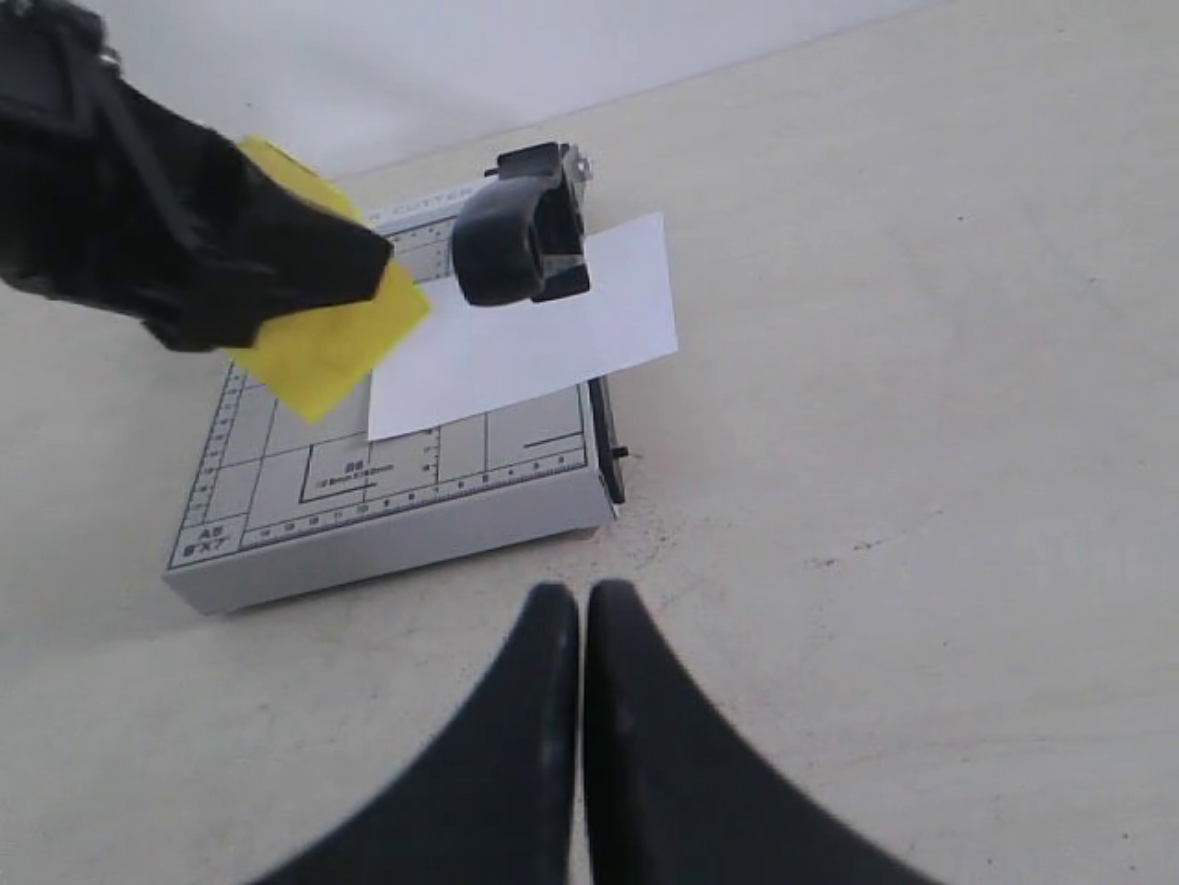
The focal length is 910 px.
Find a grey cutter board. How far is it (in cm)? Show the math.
Pixel: (301, 507)
Opposite edges: (193, 488), (614, 510)
Span in pixels = √((614 − 193)² + (510 − 488)²) = 422 px
Physical span ≈ 17.9 cm
Depth = focal length × physical span ÷ span in pixels = 910 × 17.9 ÷ 422 = 38.6 cm
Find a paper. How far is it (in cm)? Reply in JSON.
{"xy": [472, 360], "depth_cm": 39.4}
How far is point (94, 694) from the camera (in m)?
0.37
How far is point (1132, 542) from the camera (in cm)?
29.7
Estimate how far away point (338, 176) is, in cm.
64.0
